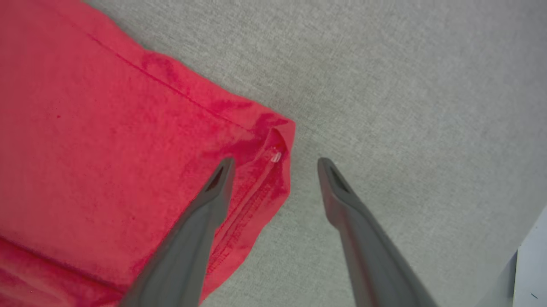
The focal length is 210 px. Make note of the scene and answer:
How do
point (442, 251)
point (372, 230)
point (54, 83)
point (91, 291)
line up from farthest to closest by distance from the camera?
point (442, 251) > point (91, 291) > point (54, 83) > point (372, 230)

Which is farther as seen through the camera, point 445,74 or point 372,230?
point 445,74

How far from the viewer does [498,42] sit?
0.149 m

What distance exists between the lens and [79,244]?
0.129 meters

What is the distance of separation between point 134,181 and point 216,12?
0.110 metres

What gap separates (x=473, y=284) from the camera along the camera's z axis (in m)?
0.196

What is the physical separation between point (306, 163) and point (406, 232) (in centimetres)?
10.6

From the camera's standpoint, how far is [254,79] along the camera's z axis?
0.124 metres

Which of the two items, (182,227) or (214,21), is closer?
(182,227)

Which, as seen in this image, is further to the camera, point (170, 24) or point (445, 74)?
point (445, 74)

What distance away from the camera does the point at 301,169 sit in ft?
0.457

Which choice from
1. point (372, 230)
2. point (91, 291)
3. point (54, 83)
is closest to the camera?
point (372, 230)

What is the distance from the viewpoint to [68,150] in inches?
4.60

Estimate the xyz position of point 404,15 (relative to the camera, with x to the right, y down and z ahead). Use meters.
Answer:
(0.086, -0.088, 0.132)

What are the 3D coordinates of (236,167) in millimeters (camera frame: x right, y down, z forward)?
(-22, 11, 130)

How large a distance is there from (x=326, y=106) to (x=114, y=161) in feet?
0.435

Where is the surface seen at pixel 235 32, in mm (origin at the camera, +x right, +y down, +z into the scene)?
(-21, -67, 118)

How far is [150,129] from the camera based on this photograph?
0.391ft

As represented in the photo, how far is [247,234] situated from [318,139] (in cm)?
8.0

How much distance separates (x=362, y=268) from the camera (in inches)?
2.38

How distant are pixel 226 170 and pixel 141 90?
0.225 feet

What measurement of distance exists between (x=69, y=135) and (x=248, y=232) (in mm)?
122

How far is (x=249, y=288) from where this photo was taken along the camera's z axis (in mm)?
157
